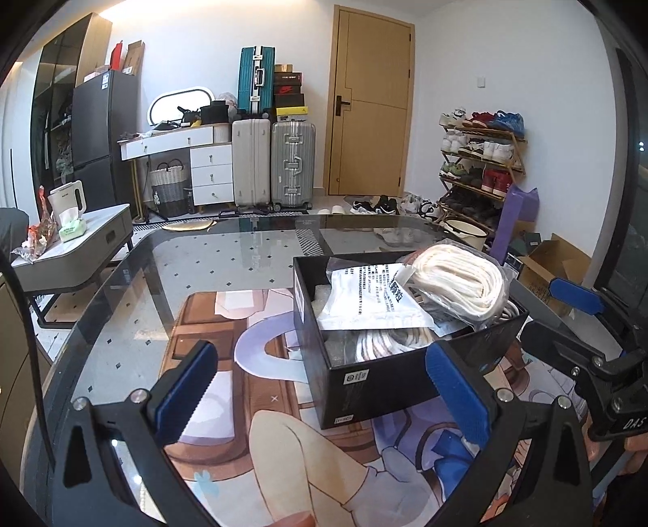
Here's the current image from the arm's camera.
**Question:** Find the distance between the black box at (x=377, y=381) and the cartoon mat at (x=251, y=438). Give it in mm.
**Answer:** 95 millimetres.

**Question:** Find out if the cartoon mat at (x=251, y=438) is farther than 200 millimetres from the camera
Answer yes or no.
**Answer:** No.

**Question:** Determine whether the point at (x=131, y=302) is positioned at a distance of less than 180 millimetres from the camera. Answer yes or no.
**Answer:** No.

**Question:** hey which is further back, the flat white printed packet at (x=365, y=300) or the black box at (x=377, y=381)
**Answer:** The flat white printed packet.

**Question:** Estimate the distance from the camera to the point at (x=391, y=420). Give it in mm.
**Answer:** 154 millimetres.

